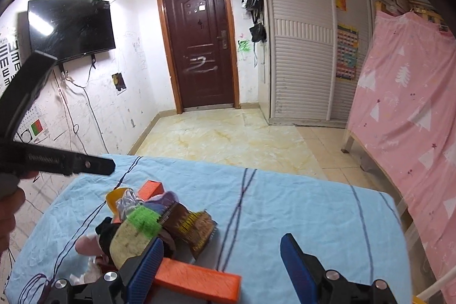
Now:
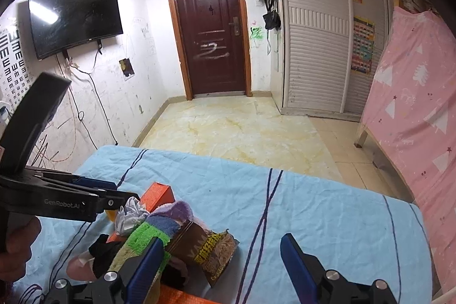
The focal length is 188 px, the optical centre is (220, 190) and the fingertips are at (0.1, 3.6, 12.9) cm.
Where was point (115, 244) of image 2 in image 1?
[117, 224]
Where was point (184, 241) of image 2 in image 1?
[171, 216]
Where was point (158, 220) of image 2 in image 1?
[152, 205]
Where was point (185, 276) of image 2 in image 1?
[173, 249]
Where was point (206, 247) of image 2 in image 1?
[189, 221]
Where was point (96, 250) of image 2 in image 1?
[102, 228]
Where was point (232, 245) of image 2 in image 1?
[210, 223]
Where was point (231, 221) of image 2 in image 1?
[212, 209]
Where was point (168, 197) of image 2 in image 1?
[160, 190]
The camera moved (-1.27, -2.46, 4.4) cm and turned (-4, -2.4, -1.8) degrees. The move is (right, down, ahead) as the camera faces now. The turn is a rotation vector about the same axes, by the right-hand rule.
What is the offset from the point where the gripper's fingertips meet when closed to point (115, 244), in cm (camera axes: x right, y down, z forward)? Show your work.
Match in image 1: (117, 224)
Lens distortion: too large to triangulate
Estimated depth ≈ 12.1 cm
Right of the camera ≈ -7.9 cm
Down from the camera ≈ 4.1 cm
Offset = (right, down, depth) − fingertips = (-7.9, 4.1, 12.1) − (0.1, 3.6, 12.9) = (-8.0, 0.5, -0.8) cm
If I closed now, would that point be between the fingertips? no
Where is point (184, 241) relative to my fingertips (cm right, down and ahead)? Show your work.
Match in image 1: (171, 216)
Lens distortion: small
Without the rotation = (171, 216) rotated by (4, 2.4, 1.8) degrees = (179, 201)
Parallax in y = 201 − 241 = -40 px
Pixels from centre = 201 − 190 = 11 px
Depth = (focal length × move down − pixels from centre × move ahead) / parallax = (188 × (-2.46) − 11 × 4.4) / (-40) = (-462.48 − 48.4) / (-40) = -510.88 / (-40) = 12.8 cm
Right of the camera = (x − centre x) × depth / focal length = (184 − 220) × 12.8 / 188 = -2.5 cm
Down from the camera = (y − centre y) × depth / focal length = (241 − 190) × 12.8 / 188 = 3.5 cm
Offset = (right, down, depth) − fingertips = (-2.5, 3.5, 12.8) − (0.1, 3.6, 12.9) = (-2.6, -0.1, -0.1) cm
If I closed now, would that point be between the fingertips? maybe
